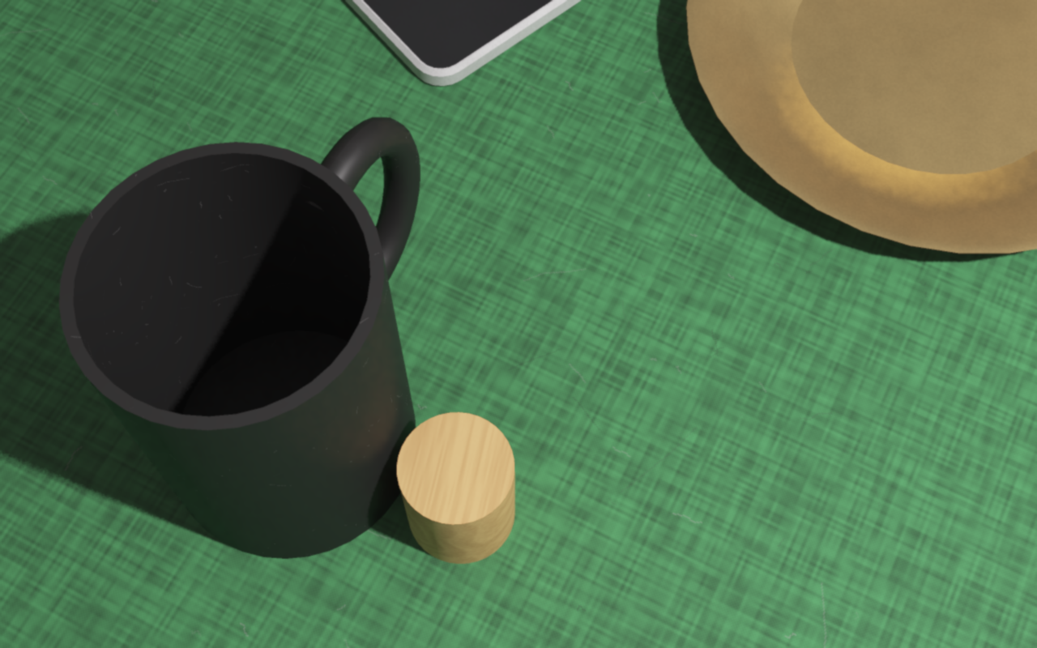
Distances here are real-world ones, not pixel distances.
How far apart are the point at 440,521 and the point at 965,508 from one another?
5.88 inches

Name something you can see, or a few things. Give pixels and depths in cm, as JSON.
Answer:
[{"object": "cylinder", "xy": [458, 487], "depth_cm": 32.9}]

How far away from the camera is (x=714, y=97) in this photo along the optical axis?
15.83 inches

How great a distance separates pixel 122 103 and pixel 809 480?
0.804 ft

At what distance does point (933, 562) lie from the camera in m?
0.36

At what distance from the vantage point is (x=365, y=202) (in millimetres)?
407

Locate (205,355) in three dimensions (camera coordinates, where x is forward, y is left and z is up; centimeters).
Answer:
(37.2, 8.9, -0.9)

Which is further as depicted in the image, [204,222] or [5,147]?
[5,147]

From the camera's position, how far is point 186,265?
0.33 metres

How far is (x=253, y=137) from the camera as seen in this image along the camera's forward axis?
0.42m

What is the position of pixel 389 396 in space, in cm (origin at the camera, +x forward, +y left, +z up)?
(31.5, 3.1, -1.7)

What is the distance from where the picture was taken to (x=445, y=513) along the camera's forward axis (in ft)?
1.07

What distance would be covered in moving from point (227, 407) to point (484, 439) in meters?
0.08

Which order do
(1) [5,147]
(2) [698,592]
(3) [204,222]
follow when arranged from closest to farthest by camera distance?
(3) [204,222]
(2) [698,592]
(1) [5,147]

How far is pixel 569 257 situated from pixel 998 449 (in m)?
0.14

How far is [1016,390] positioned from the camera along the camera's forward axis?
14.97 inches

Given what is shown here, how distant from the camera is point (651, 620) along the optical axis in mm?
352

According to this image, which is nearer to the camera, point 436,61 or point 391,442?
point 391,442
